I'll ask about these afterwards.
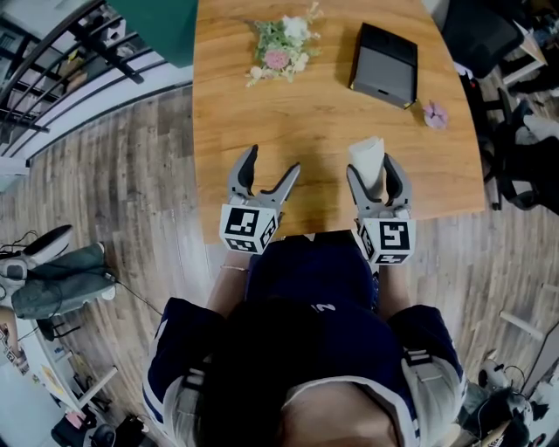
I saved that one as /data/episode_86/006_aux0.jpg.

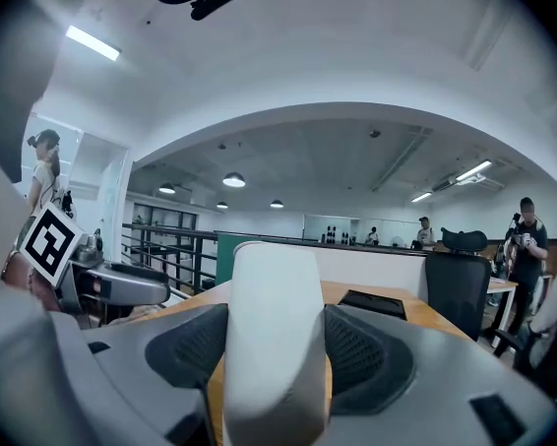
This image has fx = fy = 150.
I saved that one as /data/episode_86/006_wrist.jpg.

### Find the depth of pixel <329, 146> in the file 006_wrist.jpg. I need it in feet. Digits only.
10.9

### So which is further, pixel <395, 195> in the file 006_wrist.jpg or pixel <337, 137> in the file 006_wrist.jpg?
pixel <395, 195> in the file 006_wrist.jpg

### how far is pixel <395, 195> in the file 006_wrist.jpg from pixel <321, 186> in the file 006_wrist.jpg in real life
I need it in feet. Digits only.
8.8

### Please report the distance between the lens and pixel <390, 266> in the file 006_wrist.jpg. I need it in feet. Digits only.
2.5

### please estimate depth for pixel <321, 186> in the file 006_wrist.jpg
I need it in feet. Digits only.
17.3

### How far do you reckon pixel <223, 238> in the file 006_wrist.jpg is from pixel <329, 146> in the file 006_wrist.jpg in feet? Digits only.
11.0

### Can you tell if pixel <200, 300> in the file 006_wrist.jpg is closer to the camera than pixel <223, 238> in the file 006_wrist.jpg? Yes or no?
yes

